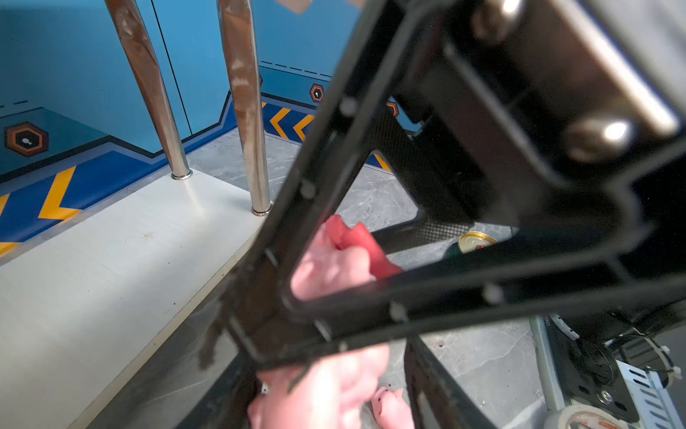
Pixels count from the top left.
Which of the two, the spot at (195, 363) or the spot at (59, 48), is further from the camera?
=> The spot at (59, 48).
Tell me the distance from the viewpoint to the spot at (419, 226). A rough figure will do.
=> Approximately 111 millimeters.
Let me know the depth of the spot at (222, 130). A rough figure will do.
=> Approximately 685 millimeters.
